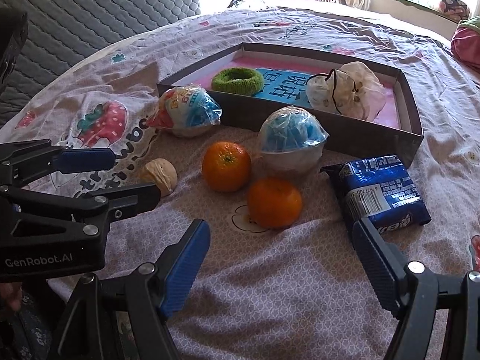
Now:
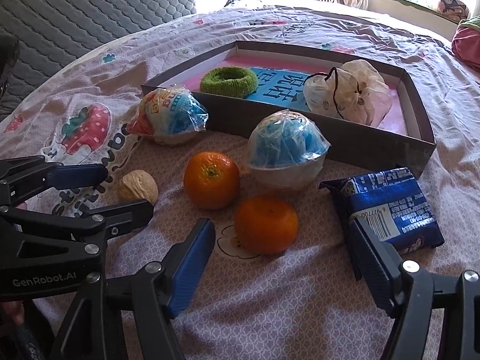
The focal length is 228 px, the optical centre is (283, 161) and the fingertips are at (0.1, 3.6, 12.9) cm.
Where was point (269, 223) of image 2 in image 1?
[277, 200]
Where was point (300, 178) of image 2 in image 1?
[303, 161]
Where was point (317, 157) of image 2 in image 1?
[317, 143]
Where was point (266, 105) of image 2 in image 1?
[272, 102]
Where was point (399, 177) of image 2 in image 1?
[389, 163]
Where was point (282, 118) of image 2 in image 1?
[287, 112]
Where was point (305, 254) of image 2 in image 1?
[307, 226]
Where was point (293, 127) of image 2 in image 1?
[297, 120]
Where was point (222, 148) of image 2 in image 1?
[234, 140]
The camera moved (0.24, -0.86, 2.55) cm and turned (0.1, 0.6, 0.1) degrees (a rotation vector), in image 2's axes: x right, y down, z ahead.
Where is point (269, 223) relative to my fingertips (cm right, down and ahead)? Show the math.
Same point in image 1: (277, 200)
Lens distortion: small
Corrected for the turn = (277, 200) rotated by (-0.1, -0.6, -0.1) degrees = (275, 200)
Disparity in y = 200 - 223 = -23 px
Pixels from centre = 200 - 161 = 39 px
Depth = (focal length * move down - pixels from centre * move ahead) / disparity = (228 * (-0.86) - 39 * 2.55) / (-23) = (-196.08 - 99.45) / (-23) = -295.53 / (-23) = 12.8 cm
Right of the camera = (x - centre x) * depth / focal length = (269 - 283) * 12.8 / 228 = -0.8 cm
Down from the camera = (y - centre y) * depth / focal length = (223 - 161) * 12.8 / 228 = 3.5 cm
Offset = (right, down, depth) - fingertips = (-0.8, 3.5, 12.8) - (0.1, 3.6, 12.9) = (-0.9, -0.1, -0.1) cm
Between the fingers? yes
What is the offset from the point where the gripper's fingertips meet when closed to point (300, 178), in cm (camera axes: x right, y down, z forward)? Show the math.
Same point in image 1: (303, 161)
Lens distortion: small
Corrected for the turn = (303, 161) rotated by (-0.1, -0.6, -0.1) degrees = (301, 161)
Disparity in y = 161 - 178 = -17 px
Pixels from centre = 161 - 161 = 0 px
Depth = (focal length * move down - pixels from centre * move ahead) / disparity = (228 * (-0.86) - 0 * 2.55) / (-17) = (-196.08 - 0) / (-17) = -196.08 / (-17) = 11.5 cm
Right of the camera = (x - centre x) * depth / focal length = (300 - 283) * 11.5 / 228 = 0.9 cm
Down from the camera = (y - centre y) * depth / focal length = (178 - 161) * 11.5 / 228 = 0.9 cm
Offset = (right, down, depth) - fingertips = (0.9, 0.9, 11.5) - (0.1, 3.6, 12.9) = (0.8, -2.7, -1.4) cm
Between the fingers? no
